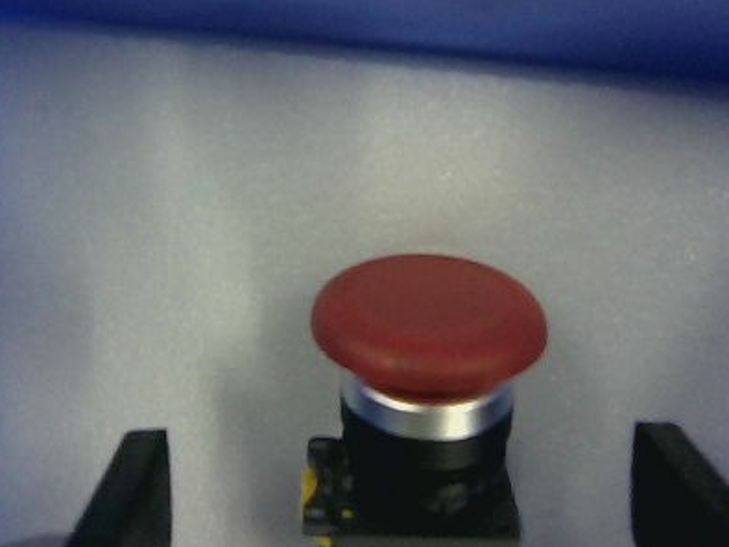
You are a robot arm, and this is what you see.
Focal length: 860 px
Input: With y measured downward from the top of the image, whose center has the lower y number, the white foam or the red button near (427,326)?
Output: The white foam.
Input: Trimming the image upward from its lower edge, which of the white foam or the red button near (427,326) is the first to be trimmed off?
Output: The red button.
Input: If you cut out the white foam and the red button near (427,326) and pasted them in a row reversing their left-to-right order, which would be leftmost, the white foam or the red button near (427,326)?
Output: The red button.
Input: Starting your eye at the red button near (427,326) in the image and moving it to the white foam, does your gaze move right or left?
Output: Left.
